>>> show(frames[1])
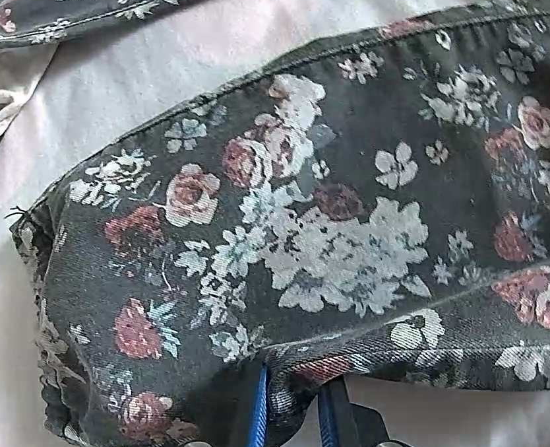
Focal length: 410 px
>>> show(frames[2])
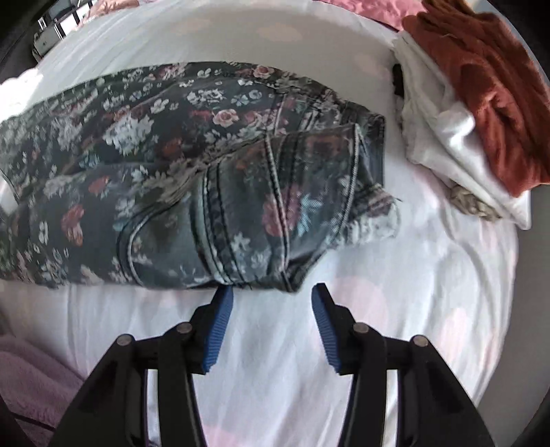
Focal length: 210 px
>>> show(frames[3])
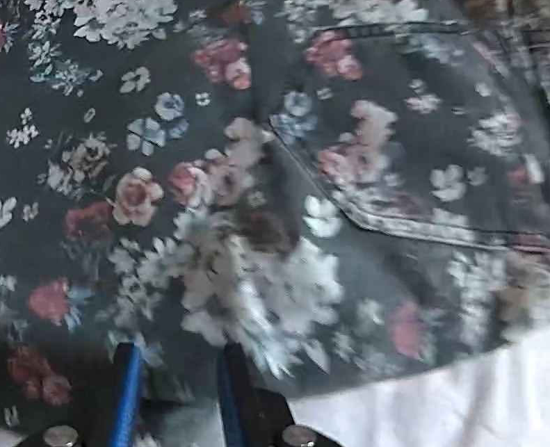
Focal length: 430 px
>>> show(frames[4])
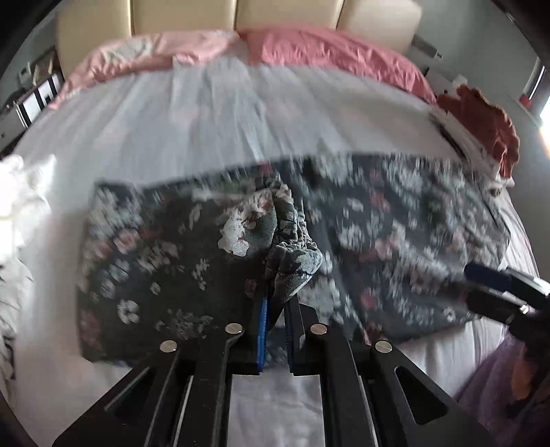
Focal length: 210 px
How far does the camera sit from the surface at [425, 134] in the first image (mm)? Around 135 millimeters.
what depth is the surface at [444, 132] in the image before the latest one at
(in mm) 200 millimeters or so.
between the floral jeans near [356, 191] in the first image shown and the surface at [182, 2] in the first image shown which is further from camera I'd go with the surface at [182, 2] in the first image shown.
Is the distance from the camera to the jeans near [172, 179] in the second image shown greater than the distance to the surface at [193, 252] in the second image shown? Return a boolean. true
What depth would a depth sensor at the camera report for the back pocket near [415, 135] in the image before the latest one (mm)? Roughly 197 millimeters from the viewpoint.
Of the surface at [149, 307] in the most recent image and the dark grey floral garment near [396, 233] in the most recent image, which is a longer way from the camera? The dark grey floral garment near [396, 233] in the most recent image, I'd say.
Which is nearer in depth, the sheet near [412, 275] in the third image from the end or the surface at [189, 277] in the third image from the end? It looks like the surface at [189, 277] in the third image from the end is nearer.
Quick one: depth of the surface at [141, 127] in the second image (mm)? Approximately 145 millimeters.
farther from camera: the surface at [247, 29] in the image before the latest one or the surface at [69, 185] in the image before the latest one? My answer is the surface at [247, 29] in the image before the latest one.
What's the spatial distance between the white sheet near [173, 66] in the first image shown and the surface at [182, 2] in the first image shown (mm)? Best guess: 38 millimeters.
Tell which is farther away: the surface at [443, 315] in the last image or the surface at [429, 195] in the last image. The surface at [429, 195] in the last image is the farther one.
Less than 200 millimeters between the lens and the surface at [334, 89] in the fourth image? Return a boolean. false
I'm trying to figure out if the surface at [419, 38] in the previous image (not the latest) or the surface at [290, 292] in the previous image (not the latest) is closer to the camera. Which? The surface at [290, 292] in the previous image (not the latest).
